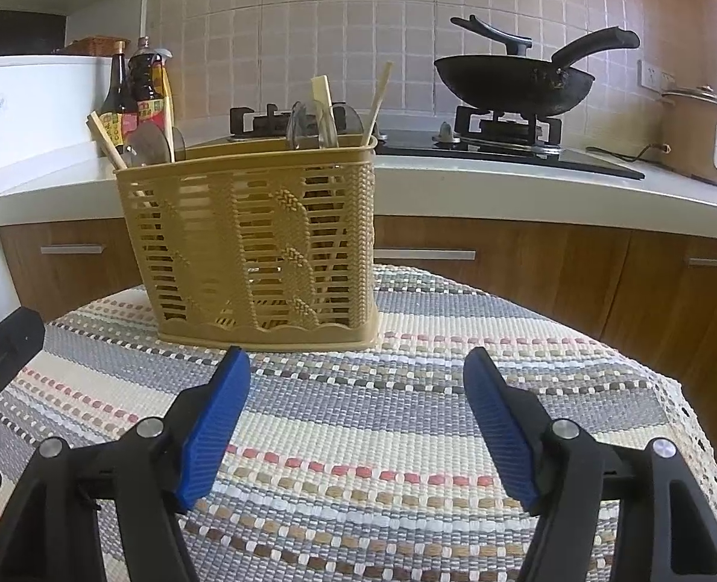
- Tell me the distance from the viewpoint to the black wok. No need to be exact. Don't guess: give 'not visible' if it isn't shown.
- About 49 cm
- Point (293, 492) — depth? No need to be exact.
- About 17 cm
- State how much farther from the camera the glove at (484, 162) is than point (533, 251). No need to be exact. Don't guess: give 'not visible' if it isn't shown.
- not visible
- What's the z-distance of the white countertop at (482, 173) from the camera? No need to be exact. Don't guess: give 'not visible' if it isn't shown.
- About 35 cm
